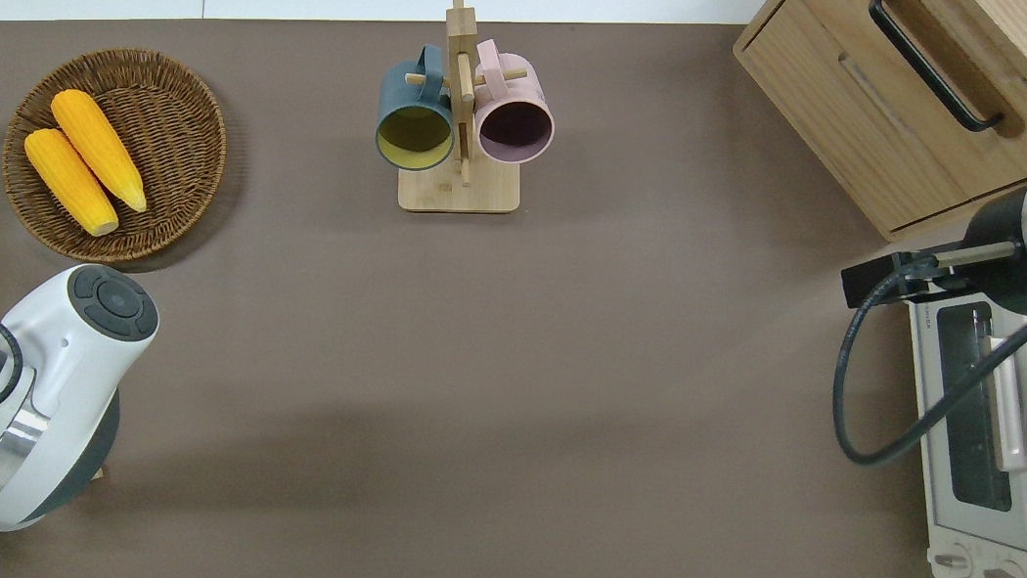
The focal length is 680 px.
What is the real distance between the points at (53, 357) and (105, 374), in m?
0.033
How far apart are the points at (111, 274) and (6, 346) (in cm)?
8.5
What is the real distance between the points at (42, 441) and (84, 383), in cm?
4.3
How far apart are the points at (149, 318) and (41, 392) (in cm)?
8.6
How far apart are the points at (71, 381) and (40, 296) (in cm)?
6.8
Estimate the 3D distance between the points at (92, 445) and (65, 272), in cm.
12.5
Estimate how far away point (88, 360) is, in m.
0.462
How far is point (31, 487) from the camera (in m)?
0.431
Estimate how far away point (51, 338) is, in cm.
46.2
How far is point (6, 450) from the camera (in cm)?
42.1
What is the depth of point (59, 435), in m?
0.443
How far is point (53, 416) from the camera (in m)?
0.443
